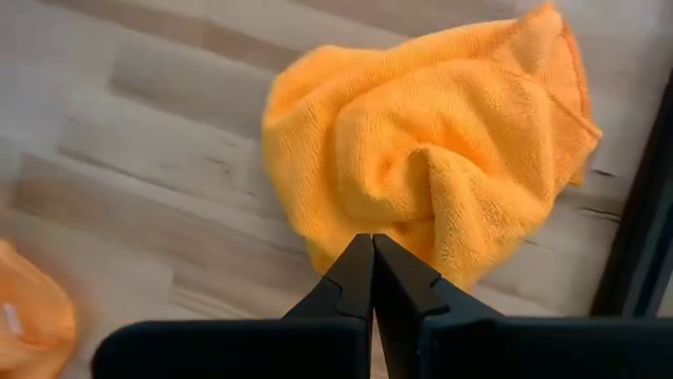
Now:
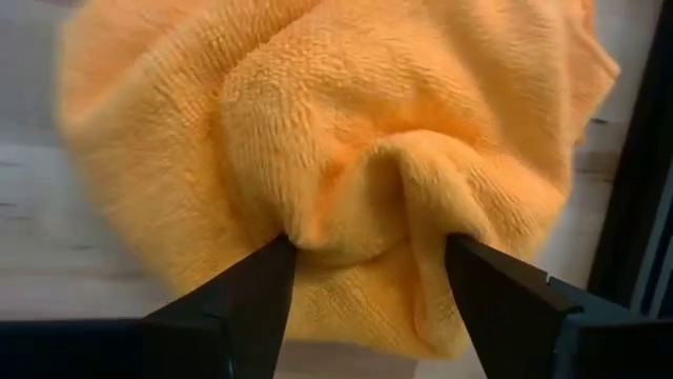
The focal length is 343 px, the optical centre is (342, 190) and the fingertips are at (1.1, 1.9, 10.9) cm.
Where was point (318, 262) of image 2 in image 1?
[377, 215]
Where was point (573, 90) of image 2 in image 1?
[558, 142]
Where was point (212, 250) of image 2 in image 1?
[316, 196]
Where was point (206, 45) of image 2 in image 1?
[336, 92]
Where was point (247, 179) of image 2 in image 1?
[342, 155]
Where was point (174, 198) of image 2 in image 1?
[304, 165]
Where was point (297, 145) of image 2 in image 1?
[371, 140]
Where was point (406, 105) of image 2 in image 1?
[437, 134]
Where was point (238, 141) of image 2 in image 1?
[341, 135]
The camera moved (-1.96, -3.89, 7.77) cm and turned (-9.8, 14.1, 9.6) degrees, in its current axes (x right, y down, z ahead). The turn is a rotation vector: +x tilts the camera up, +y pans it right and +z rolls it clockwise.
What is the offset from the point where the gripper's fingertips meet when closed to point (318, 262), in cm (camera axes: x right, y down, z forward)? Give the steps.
In image 1: (377, 215)
Lens distortion: small
Corrected for the turn = (377, 215) rotated by (9.8, -14.1, -9.6) degrees = (291, 157)
Parallax in y = 157 − 262 = -105 px
Pixels from centre = 157 − 190 = -33 px
Depth = (focal length × move down − pixels from centre × move ahead) ÷ parallax = (343 × (-3.89) − (-33) × 7.77) ÷ (-105) = (-1334.27 − (-256.41)) ÷ (-105) = -1077.86 ÷ (-105) = 10.3 cm
Right of the camera = (x − centre x) × depth ÷ focal length = (318 − 342) × 10.3 ÷ 343 = -0.7 cm
Down from the camera = (y − centre y) × depth ÷ focal length = (262 − 190) × 10.3 ÷ 343 = 2.2 cm
Offset = (right, down, depth) − fingertips = (-0.7, 2.2, 10.3) − (1.1, 1.9, 10.9) = (-1.8, 0.3, -0.6) cm
Would closing now pinch that exact spot? yes
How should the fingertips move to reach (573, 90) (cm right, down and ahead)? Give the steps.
In image 1: (558, 142)
Lens distortion: small
Corrected for the turn = (558, 142) rotated by (9.8, -14.1, -9.6) degrees = (446, 62)
Parallax in x = 446 − 573 = -127 px
Pixels from centre = 446 − 342 = 104 px
Depth = (focal length × move right − pixels from centre × move ahead) ÷ parallax = (343 × (-1.96) − 104 × 7.77) ÷ (-127) = (-672.28 − 808.08) ÷ (-127) = -1480.36 ÷ (-127) = 11.7 cm
Right of the camera = (x − centre x) × depth ÷ focal length = (573 − 342) × 11.7 ÷ 343 = 7.9 cm
Down from the camera = (y − centre y) × depth ÷ focal length = (90 − 190) × 11.7 ÷ 343 = -3.4 cm
Offset = (right, down, depth) − fingertips = (7.9, -3.4, 11.7) − (1.1, 1.9, 10.9) = (6.8, -5.3, 0.8) cm
Would closing now pinch that exact spot? no
